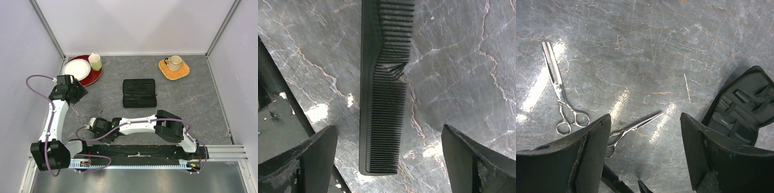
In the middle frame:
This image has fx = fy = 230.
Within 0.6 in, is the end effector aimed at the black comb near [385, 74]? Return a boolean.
false
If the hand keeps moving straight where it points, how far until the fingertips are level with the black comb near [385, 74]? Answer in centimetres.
2.0 cm
